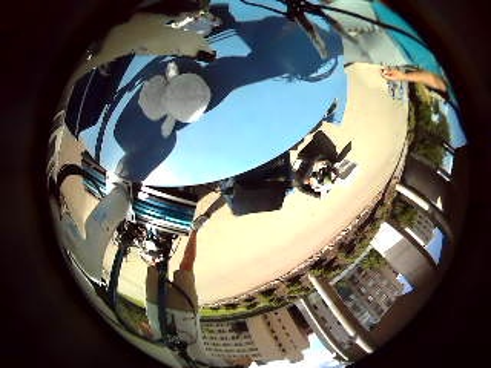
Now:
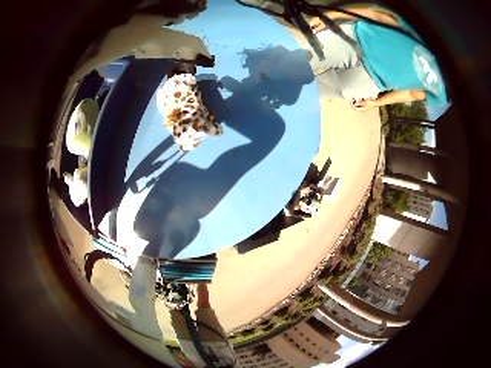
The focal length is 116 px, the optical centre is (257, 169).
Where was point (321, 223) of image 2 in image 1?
[328, 209]
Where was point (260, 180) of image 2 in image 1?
[263, 96]
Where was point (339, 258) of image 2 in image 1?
[336, 253]
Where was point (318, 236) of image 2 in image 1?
[321, 224]
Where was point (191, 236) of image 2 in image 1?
[165, 153]
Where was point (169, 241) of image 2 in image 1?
[141, 156]
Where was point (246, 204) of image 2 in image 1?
[240, 123]
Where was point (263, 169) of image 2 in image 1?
[269, 84]
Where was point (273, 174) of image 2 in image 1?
[282, 95]
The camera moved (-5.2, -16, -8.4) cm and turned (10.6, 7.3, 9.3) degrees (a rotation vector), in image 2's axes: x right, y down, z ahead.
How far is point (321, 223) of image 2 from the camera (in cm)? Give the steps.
In image 1: (328, 209)
Lens distortion: too large to triangulate
Depth by eye ≈ 223.4 cm
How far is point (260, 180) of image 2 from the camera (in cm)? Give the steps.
In image 1: (263, 96)
Lens distortion: too large to triangulate
Depth by eye ≈ 36.2 cm
